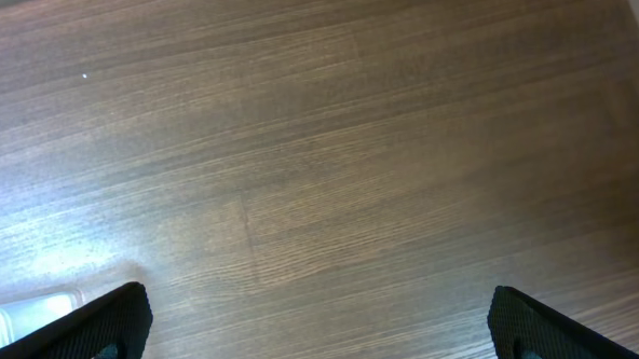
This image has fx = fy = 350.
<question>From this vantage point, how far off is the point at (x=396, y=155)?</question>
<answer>38.0 centimetres</answer>
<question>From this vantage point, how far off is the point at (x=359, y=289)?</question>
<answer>36.6 centimetres</answer>
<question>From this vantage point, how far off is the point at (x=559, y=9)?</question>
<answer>39.7 centimetres</answer>
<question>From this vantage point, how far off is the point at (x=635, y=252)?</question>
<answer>37.2 centimetres</answer>
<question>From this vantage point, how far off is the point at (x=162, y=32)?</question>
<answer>39.1 centimetres</answer>
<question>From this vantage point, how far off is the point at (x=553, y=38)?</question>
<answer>39.3 centimetres</answer>
